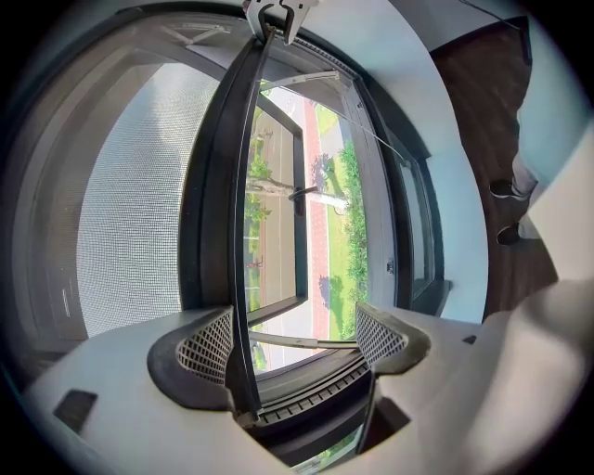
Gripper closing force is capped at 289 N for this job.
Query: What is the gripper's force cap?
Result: 289 N
Query: Which is closer: the spot at (429, 240), the spot at (391, 201)?
Result: spot at (391, 201)
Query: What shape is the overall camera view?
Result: The view is roughly circular, with dark corners.
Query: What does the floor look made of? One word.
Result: Wood
Query: how far is it the bar located at (224, 186) to the spot at (200, 255)
[inches] Number only.
Result: 2.2
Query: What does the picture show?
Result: A fisheye view from a gripper at a dark-framed window, with greenery and a paved path outside and a person's feet on the floor to the right.
